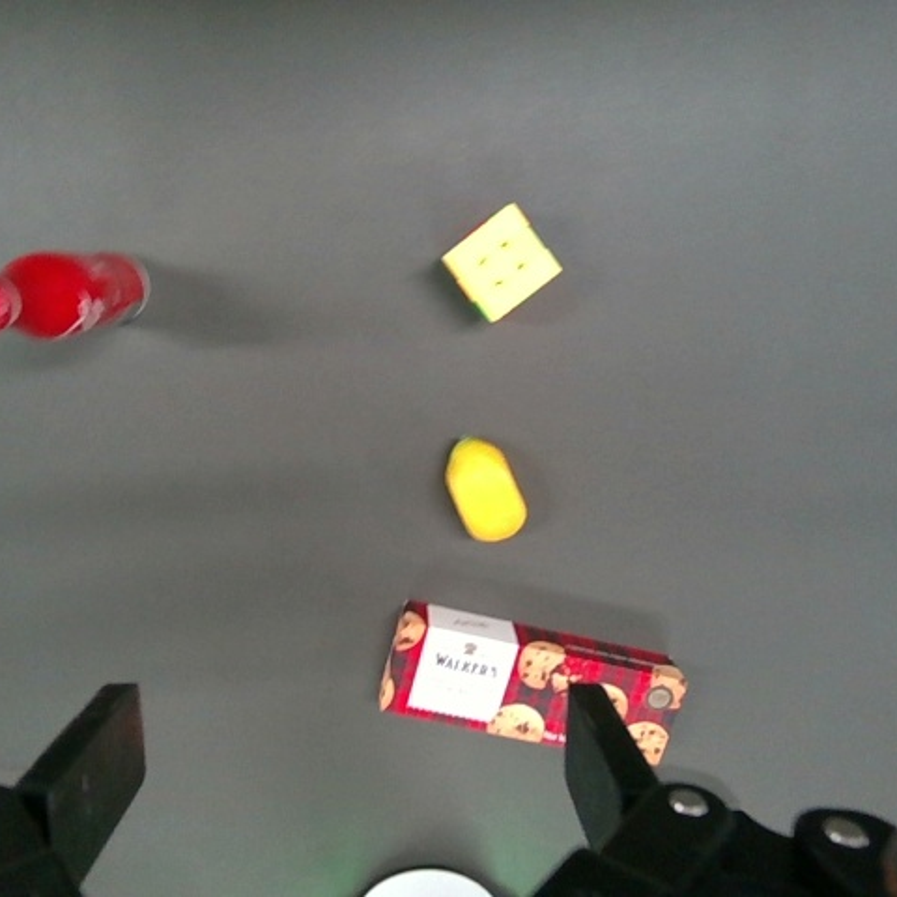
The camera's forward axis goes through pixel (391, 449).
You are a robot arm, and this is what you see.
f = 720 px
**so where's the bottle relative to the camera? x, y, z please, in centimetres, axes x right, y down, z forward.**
(-19.7, -8.9, 41.2)

